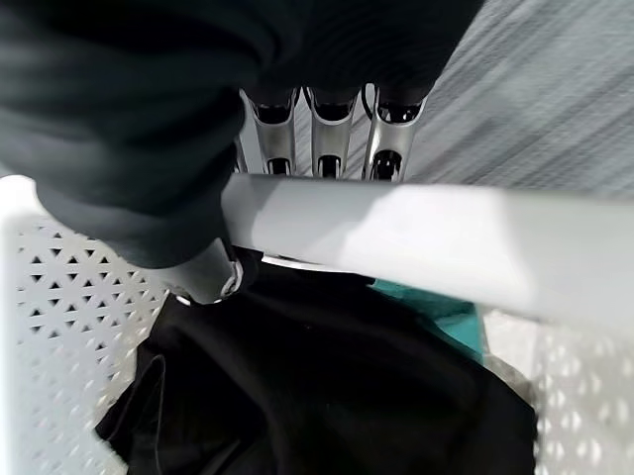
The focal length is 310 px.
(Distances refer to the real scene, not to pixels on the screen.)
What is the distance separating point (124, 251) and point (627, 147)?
708mm

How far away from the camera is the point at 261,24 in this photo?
0.050 metres

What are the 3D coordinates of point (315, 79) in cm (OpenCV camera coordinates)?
(0.3, -4.2, 7.6)

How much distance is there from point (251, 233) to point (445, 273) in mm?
60

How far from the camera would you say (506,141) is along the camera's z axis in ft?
1.918

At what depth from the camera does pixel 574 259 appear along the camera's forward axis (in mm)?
69

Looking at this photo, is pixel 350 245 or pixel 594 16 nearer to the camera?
pixel 350 245

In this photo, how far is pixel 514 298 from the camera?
7.8 cm

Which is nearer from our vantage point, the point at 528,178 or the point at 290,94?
the point at 290,94

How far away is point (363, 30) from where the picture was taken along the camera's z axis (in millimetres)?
63

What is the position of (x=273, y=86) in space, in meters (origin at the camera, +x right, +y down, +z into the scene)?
(-0.007, -0.041, 0.078)

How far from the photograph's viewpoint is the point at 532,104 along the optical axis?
557mm

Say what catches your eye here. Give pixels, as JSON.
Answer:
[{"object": "white laundry basket", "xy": [59, 297]}, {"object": "black garment", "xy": [318, 376]}]

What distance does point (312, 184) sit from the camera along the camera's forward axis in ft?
0.327

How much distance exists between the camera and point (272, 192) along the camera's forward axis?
104 millimetres

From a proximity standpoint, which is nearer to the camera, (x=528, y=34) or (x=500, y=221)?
(x=500, y=221)

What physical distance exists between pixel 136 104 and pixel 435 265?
2.87 inches
